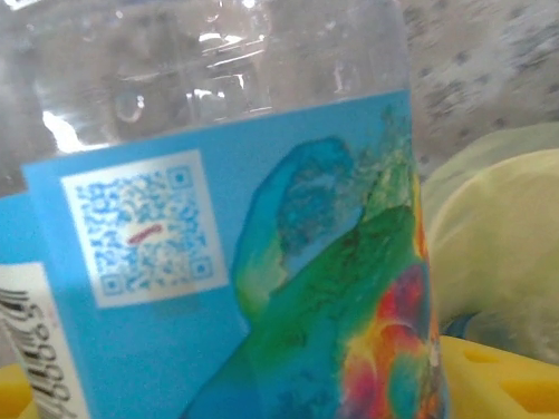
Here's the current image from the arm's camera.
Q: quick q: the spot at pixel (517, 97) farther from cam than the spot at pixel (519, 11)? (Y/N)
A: Y
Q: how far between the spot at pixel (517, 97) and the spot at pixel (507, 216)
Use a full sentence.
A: The Euclidean distance from the spot at pixel (517, 97) to the spot at pixel (507, 216) measures 16.7 centimetres.
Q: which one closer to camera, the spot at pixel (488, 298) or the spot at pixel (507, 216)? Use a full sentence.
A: Weighing the spot at pixel (488, 298) against the spot at pixel (507, 216) for camera distance, the nearer is the spot at pixel (507, 216).
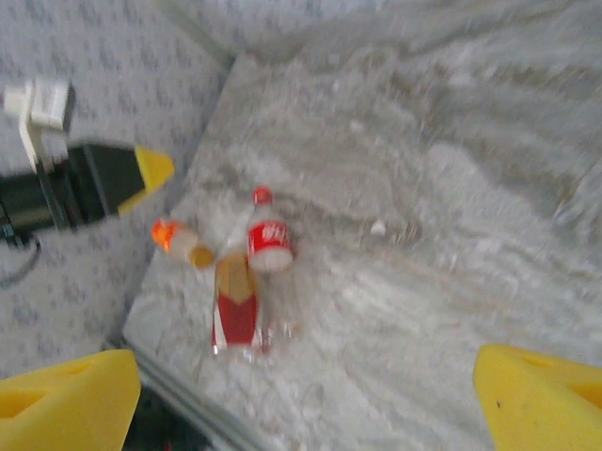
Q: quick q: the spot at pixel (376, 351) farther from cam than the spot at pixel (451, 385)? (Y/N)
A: Y
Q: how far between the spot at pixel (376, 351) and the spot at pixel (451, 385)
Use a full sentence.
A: The Euclidean distance from the spot at pixel (376, 351) to the spot at pixel (451, 385) measures 8.5 centimetres.
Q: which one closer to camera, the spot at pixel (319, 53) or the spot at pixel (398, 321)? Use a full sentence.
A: Weighing the spot at pixel (319, 53) against the spot at pixel (398, 321) for camera distance, the nearer is the spot at pixel (398, 321).
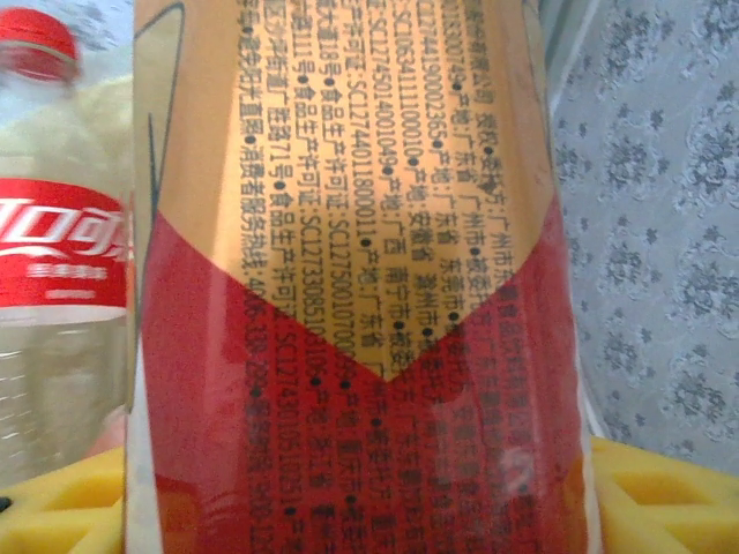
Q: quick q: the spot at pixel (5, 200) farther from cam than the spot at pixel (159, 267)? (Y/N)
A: Y
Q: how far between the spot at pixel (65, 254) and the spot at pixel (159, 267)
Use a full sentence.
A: The Euclidean distance from the spot at pixel (65, 254) to the spot at pixel (159, 267) measures 13.7 centimetres.
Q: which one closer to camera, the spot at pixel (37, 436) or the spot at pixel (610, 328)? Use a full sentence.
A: Weighing the spot at pixel (37, 436) against the spot at pixel (610, 328) for camera distance, the nearer is the spot at pixel (37, 436).
